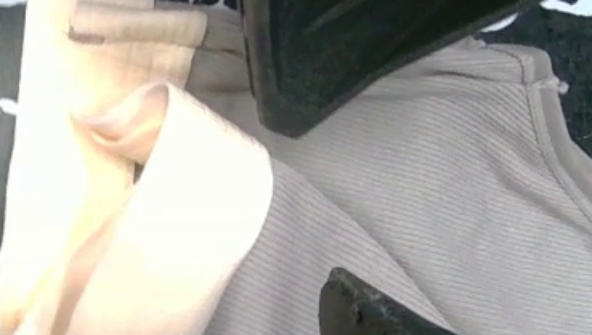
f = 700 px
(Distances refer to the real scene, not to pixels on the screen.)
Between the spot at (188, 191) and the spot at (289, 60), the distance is 4.1cm.
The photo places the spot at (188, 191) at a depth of 16.5cm.
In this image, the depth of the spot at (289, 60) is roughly 14.8cm.
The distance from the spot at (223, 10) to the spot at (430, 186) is 8.6cm.
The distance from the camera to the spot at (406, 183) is 23.1cm.
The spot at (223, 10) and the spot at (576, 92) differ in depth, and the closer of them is the spot at (223, 10).
